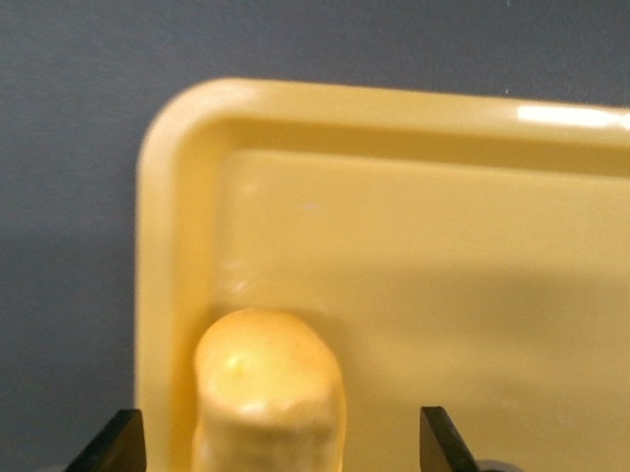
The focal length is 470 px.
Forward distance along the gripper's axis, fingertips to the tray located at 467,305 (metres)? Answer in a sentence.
The tray located at 467,305 lies ahead of the gripper tips, along the gripper axis, by 0.055 m.
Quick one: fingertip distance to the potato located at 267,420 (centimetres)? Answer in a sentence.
The separation between the fingertips and the potato located at 267,420 measures 0.9 cm.
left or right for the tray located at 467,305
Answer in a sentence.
From the hand's current position, the tray located at 467,305 is to the right.
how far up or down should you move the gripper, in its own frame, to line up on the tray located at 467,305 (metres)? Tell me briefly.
The gripper should go 0.037 m up.
